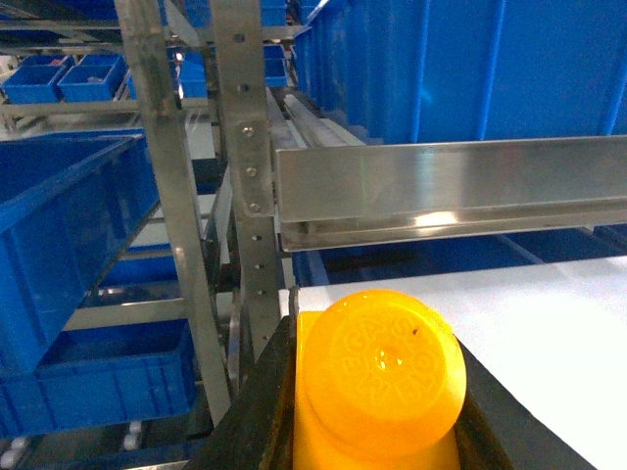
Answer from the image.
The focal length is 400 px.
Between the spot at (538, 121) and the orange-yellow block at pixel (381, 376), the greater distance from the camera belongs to the spot at (538, 121).
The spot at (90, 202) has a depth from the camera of 56 centimetres.
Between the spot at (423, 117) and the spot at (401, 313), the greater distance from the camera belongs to the spot at (423, 117).
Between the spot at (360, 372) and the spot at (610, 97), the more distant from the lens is the spot at (610, 97).
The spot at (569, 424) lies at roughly 33 centimetres from the camera.
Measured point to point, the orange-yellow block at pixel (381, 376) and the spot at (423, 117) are 34 centimetres apart.
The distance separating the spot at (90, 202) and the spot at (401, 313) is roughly 60 centimetres.
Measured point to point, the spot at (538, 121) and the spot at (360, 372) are 40 centimetres apart.
